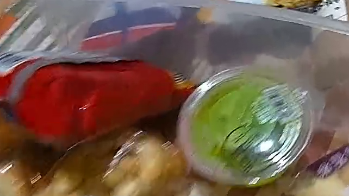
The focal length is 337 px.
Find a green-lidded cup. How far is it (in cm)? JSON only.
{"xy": [245, 130], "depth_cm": 13.6}
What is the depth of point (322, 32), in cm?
11.9
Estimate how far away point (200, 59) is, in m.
0.17
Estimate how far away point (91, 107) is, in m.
0.13
